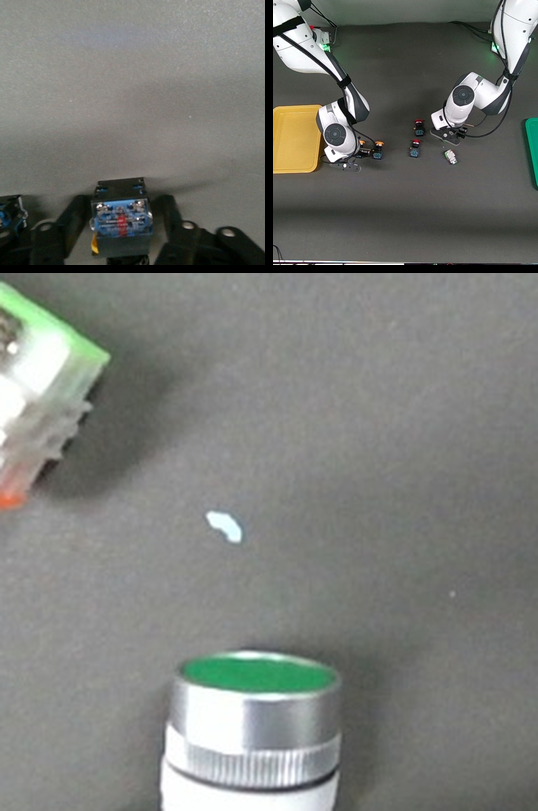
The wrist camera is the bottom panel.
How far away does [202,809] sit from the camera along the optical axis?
0.137 metres

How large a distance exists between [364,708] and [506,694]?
0.026 meters

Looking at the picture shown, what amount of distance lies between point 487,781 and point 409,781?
0.047 feet

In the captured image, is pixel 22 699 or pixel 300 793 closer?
pixel 300 793

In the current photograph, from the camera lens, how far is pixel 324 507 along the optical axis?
0.527 feet

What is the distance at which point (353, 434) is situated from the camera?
0.159 m

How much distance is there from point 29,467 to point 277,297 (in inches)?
1.98

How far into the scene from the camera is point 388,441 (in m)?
0.159

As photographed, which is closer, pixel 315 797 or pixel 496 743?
pixel 315 797

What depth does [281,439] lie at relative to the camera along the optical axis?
0.160 metres

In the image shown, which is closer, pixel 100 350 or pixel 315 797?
pixel 315 797

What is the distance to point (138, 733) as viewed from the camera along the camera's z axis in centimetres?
16.7

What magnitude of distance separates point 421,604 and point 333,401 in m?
0.039

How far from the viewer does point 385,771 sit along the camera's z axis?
0.164 meters

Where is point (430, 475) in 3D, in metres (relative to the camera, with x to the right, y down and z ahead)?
(0.028, -0.012, 0.159)

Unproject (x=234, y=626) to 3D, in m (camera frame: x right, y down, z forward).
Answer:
(-0.006, 0.015, 0.164)

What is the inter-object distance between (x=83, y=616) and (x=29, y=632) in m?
0.010

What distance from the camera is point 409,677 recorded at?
16.3cm

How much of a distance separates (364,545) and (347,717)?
0.031 meters

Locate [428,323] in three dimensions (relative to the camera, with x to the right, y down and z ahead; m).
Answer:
(0.027, -0.037, 0.157)

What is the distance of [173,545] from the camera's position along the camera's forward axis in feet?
0.535
